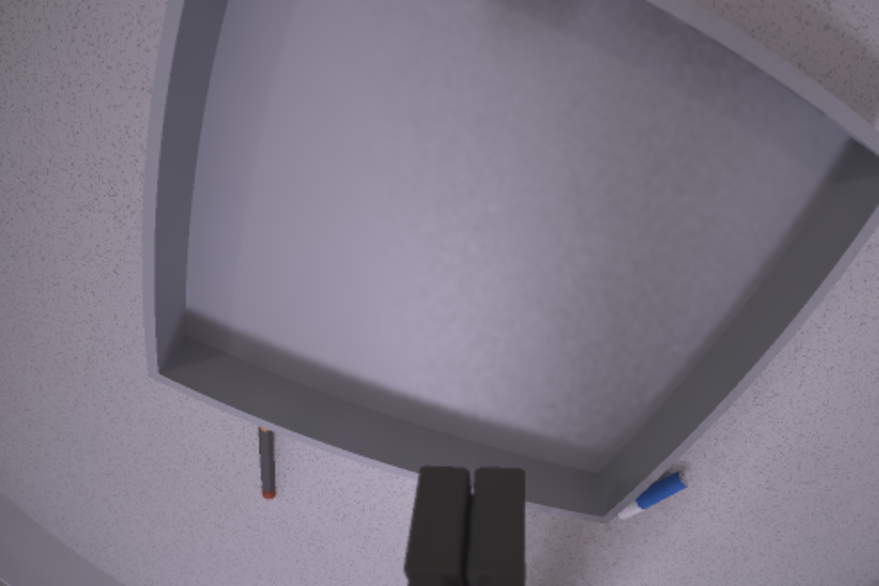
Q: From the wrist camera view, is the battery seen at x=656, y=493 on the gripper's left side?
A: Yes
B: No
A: B
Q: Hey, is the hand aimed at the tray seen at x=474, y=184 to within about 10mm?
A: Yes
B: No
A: B
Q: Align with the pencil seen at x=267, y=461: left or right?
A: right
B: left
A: B
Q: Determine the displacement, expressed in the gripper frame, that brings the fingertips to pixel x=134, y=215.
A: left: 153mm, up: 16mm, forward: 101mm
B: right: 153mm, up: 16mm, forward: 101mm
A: A
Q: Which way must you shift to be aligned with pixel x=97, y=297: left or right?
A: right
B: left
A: B
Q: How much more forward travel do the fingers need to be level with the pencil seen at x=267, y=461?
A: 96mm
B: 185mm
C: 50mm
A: A
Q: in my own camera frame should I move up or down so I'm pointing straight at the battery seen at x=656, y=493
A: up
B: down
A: B
